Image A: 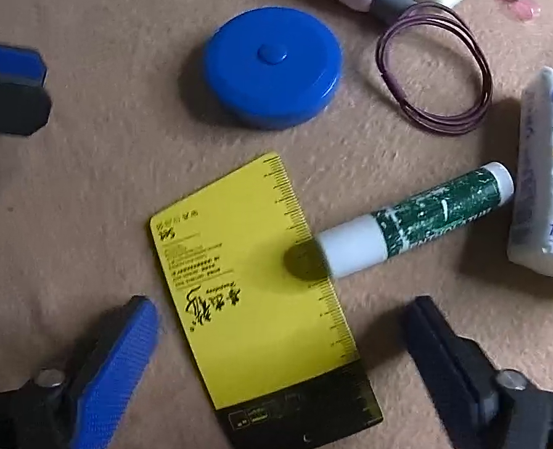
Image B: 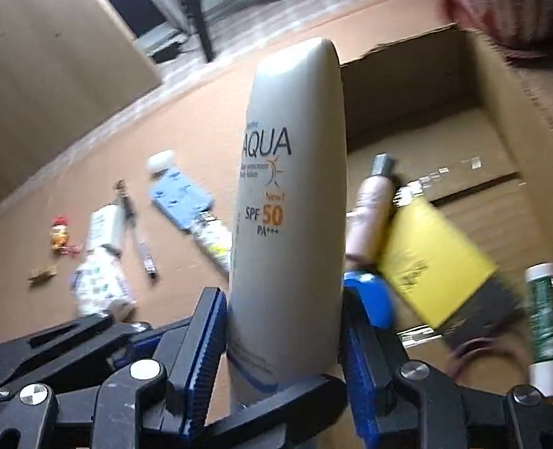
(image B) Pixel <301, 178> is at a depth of 99 mm.
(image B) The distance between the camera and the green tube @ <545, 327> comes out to 153 mm.
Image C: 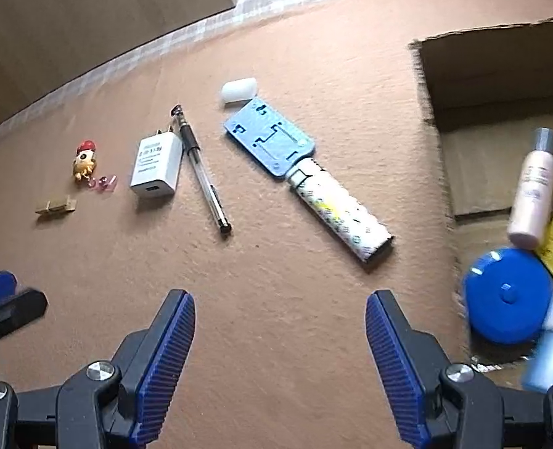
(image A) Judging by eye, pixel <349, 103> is 135 mm from the camera.
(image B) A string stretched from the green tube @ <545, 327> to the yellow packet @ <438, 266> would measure 76 mm.
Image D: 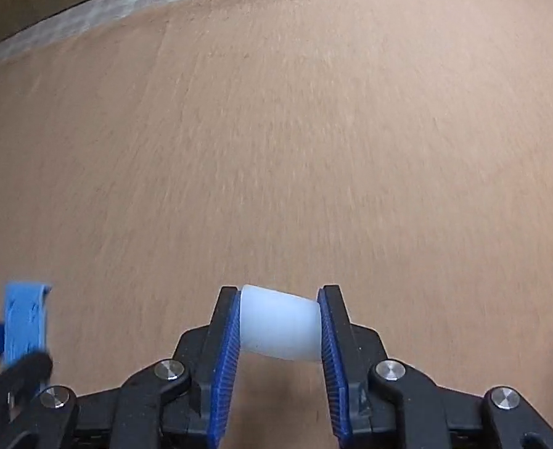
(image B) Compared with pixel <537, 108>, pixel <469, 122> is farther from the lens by 79 mm.
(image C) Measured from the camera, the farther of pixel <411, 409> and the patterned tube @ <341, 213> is the patterned tube @ <341, 213>.
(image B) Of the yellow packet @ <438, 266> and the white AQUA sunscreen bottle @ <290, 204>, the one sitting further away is the yellow packet.
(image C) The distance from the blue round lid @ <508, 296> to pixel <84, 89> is 527 mm.
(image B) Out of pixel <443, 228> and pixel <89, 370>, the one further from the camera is pixel <443, 228>.
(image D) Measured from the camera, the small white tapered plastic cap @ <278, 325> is 118 mm away.
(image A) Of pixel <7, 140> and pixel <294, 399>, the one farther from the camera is pixel <7, 140>.
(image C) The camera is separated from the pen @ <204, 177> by 282 mm.
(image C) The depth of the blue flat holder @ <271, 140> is 275 mm.
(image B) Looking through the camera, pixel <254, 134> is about 108 mm away.
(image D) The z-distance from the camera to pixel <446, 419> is 63 mm.
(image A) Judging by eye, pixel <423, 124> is 130 mm from the camera.
